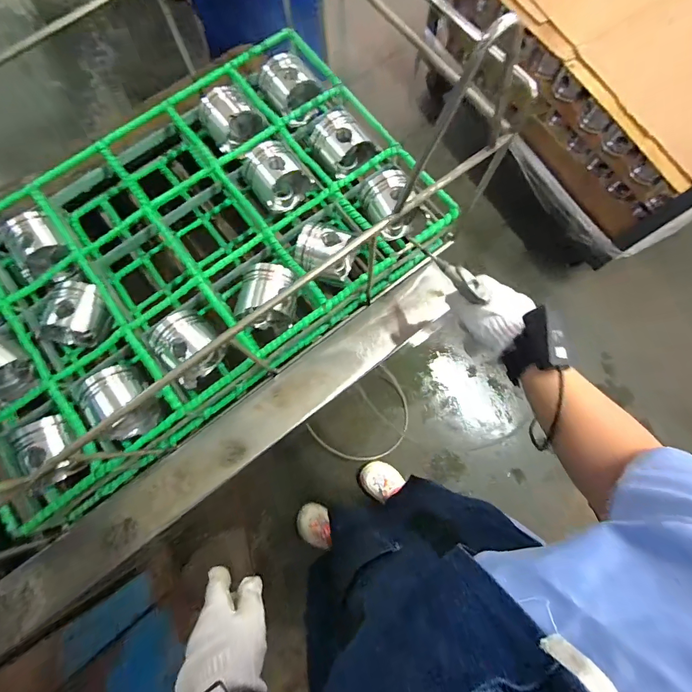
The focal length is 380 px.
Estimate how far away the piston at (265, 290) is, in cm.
64.1
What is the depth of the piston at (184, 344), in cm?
61.4
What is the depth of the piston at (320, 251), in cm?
63.4
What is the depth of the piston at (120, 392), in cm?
59.2
